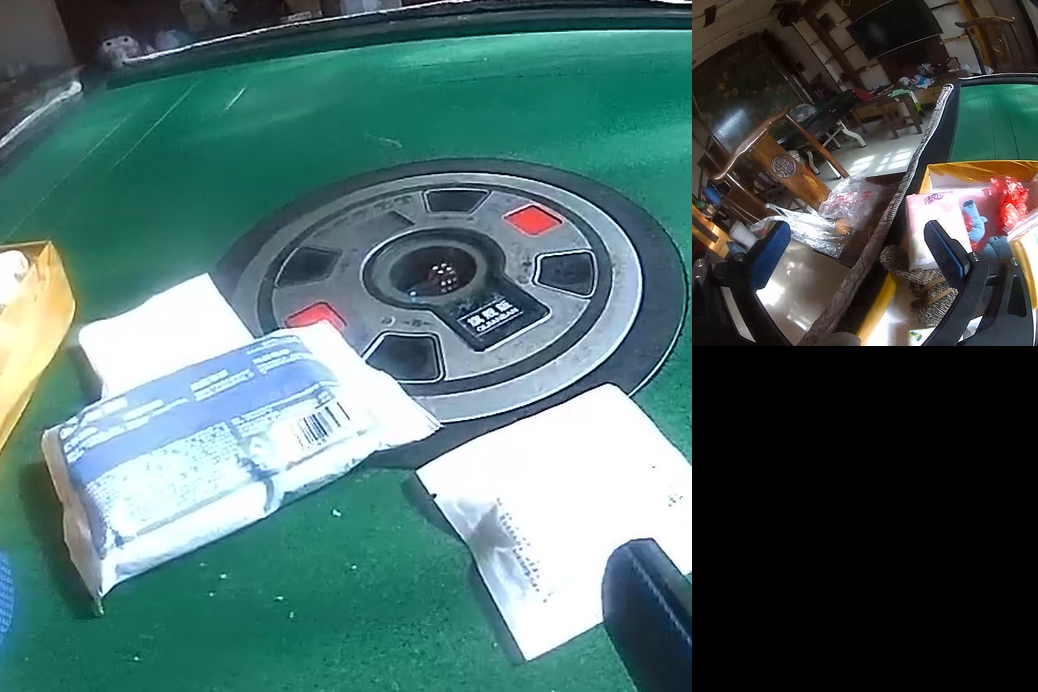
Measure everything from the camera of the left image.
1. Which of these two is further from the camera: the flat white pouch at (579,520), the round grey hub at (453,287)? Answer in a sentence.
In this photo, of the flat white pouch at (579,520) and the round grey hub at (453,287), the more distant one is the round grey hub.
2. The blue-and-white wipes pack at (228,455): how long? Answer in a sentence.
End to end, the blue-and-white wipes pack at (228,455) spans about 12.4 centimeters.
3. What's the depth to the white pack at (159,332)? Answer in a sentence.
The z-distance from the camera to the white pack at (159,332) is 31.2 centimeters.
4. What is the depth value of the blue-and-white wipes pack at (228,455)? Answer in a sentence.
The distance between the lens and the blue-and-white wipes pack at (228,455) is 22.3 centimeters.
